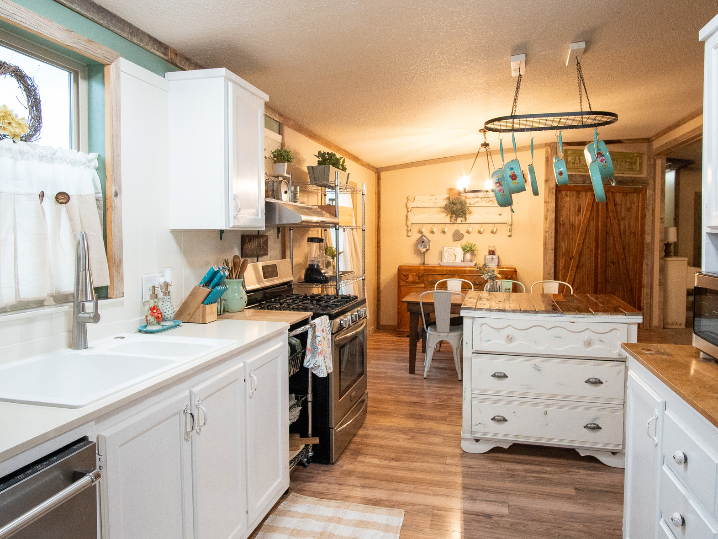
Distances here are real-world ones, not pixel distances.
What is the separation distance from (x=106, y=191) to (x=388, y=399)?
108 inches

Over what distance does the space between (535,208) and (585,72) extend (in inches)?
126

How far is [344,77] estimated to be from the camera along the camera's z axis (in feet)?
9.94

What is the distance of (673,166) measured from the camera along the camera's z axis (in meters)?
7.04

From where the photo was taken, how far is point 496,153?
6.33 m

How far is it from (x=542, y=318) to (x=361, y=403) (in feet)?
4.61

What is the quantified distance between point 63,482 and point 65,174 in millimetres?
1252

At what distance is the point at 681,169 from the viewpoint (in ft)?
24.2

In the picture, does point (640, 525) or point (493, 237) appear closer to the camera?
point (640, 525)

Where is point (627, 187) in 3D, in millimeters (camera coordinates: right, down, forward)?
(3432, -1051, 5865)

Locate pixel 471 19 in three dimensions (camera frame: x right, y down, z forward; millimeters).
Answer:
(553, -1225, 2256)

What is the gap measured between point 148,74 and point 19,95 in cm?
65

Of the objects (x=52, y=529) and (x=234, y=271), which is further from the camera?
(x=234, y=271)

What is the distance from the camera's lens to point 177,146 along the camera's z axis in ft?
8.15

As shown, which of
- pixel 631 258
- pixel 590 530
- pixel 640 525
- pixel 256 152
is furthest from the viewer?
pixel 631 258

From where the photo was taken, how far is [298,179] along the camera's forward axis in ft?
13.5

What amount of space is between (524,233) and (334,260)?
298 cm

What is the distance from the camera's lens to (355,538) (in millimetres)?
2193

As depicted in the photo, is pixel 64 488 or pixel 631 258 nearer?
pixel 64 488

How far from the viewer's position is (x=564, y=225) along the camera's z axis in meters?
6.10

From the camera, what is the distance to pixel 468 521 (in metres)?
2.31

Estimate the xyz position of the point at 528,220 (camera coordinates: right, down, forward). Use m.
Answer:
(2.28, -0.66, 6.24)

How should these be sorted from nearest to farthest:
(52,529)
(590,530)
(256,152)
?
(52,529), (590,530), (256,152)
